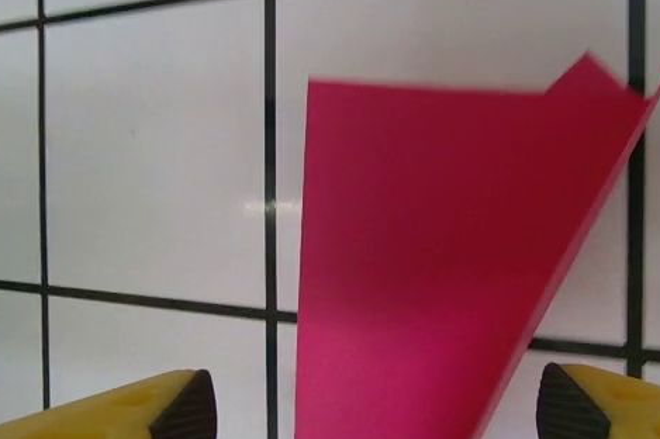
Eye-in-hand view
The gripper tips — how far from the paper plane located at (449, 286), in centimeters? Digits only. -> 4.3
